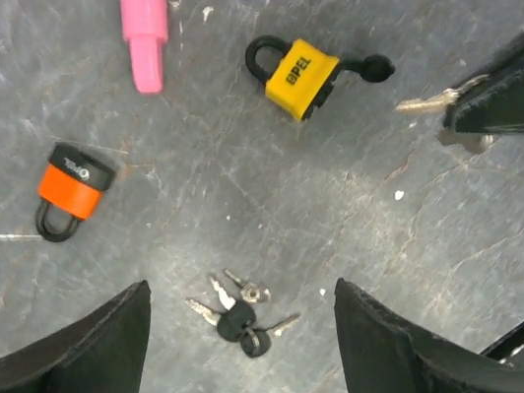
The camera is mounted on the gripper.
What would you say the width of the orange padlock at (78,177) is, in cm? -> 4 cm
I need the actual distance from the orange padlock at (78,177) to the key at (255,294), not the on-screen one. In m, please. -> 0.16 m
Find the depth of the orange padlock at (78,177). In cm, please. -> 31 cm
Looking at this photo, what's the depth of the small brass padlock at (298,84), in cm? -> 30 cm
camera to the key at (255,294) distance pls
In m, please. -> 0.34 m
